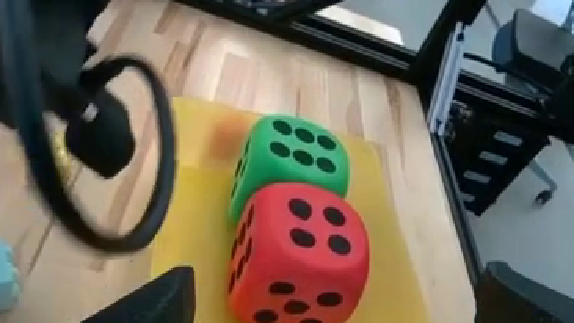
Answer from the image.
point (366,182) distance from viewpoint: 0.44 metres.
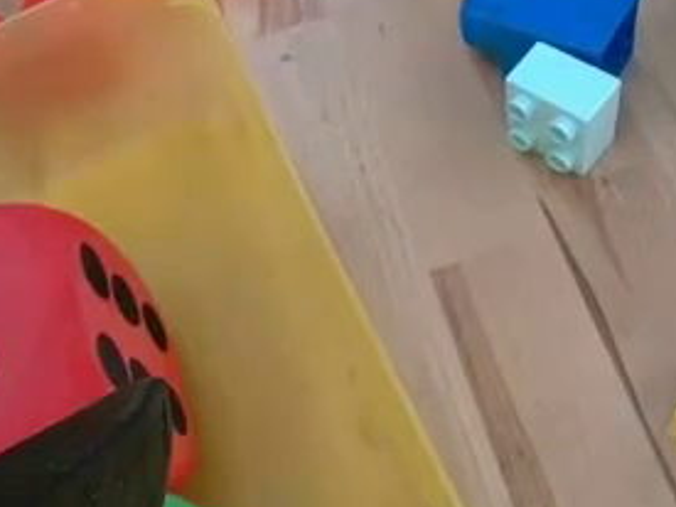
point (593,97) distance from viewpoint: 0.25 metres.
